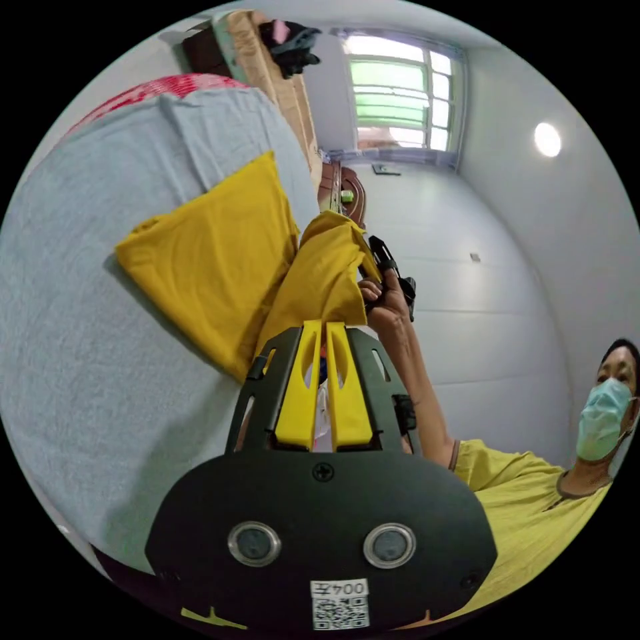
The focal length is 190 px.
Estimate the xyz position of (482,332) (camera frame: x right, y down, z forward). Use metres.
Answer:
(1.392, 0.046, 1.297)

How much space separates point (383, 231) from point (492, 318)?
1.484 metres

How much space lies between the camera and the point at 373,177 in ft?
8.511

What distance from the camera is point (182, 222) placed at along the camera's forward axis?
162 mm

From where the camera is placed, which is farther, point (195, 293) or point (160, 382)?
point (195, 293)

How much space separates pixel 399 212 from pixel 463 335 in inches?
68.55

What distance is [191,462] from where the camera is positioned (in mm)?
171

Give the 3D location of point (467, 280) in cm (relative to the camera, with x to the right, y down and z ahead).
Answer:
(144.8, -46.7, 152.5)

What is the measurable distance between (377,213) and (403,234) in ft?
1.635

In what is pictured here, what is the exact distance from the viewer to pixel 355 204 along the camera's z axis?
2.186m

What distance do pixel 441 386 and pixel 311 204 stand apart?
1.449 meters

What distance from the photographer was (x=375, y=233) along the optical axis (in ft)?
6.386

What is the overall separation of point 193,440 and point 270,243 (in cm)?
40.7

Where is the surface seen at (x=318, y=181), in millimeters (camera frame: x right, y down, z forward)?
(-58, -1904, 2032)

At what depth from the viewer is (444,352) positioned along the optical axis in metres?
1.300

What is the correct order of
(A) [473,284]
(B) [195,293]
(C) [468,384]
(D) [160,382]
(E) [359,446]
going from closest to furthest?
(E) [359,446]
(D) [160,382]
(B) [195,293]
(C) [468,384]
(A) [473,284]

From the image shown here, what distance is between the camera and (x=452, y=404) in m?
1.132

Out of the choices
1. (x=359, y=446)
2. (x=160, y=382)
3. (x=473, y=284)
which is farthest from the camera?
(x=473, y=284)

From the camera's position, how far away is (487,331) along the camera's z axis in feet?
4.231

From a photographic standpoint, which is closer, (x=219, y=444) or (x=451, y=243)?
(x=219, y=444)

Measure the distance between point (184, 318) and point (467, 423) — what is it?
167.7cm

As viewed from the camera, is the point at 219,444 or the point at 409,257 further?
the point at 409,257

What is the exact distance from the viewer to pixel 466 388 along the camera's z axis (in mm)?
1153
